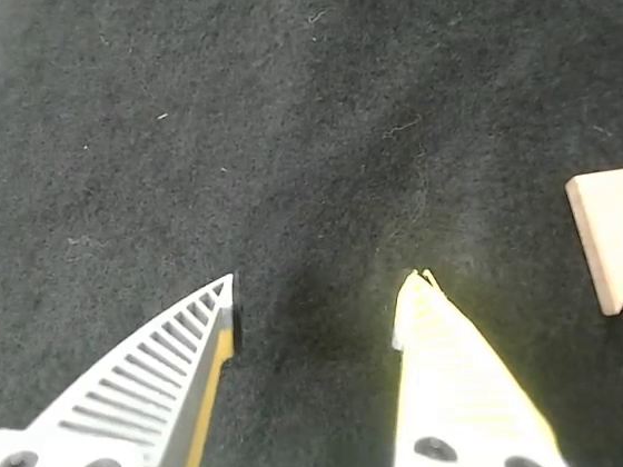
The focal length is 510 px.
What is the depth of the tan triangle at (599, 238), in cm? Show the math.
Actual span ≈ 3.2 cm
Edges: (599, 172), (599, 301)
Span in pixels = 301 - 172 = 129 px
Depth = focal length · actual span / span in pixels = 510 · 3.2 / 129 = 12.7 cm
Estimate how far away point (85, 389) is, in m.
0.087
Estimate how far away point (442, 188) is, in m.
0.138
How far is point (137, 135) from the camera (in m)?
0.155
